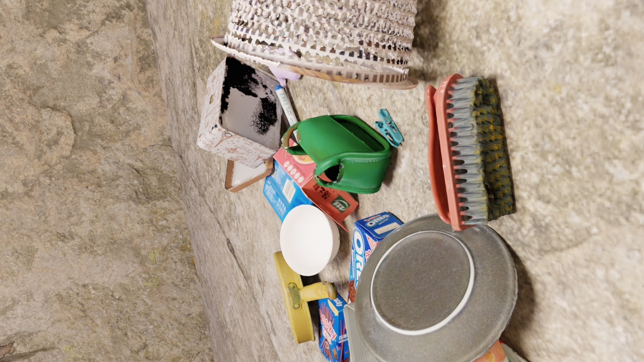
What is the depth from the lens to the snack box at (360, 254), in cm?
65.8
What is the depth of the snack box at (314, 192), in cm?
70.8
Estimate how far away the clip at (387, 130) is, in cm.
59.1
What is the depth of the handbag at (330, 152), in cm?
62.0
